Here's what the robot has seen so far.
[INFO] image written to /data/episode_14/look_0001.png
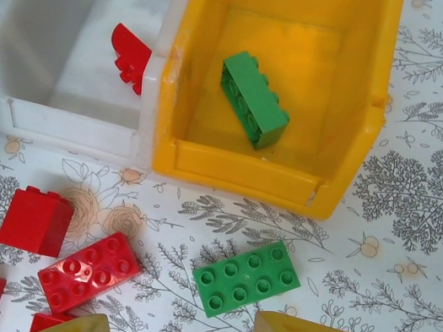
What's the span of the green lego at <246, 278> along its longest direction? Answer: 6.3 centimeters
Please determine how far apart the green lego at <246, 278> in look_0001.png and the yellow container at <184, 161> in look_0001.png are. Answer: 8.5 centimeters
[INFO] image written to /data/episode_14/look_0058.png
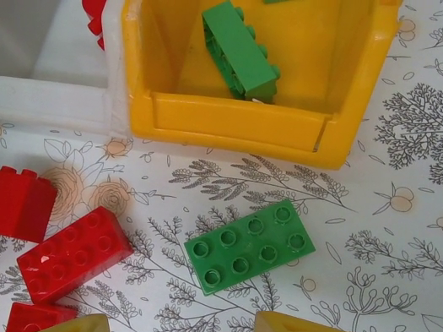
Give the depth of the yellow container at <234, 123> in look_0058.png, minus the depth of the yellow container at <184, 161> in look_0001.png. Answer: -3.8 centimeters
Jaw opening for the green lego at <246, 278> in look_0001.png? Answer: 3.1 centimeters
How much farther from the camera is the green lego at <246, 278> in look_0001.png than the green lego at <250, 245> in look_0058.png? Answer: 3.5 centimeters
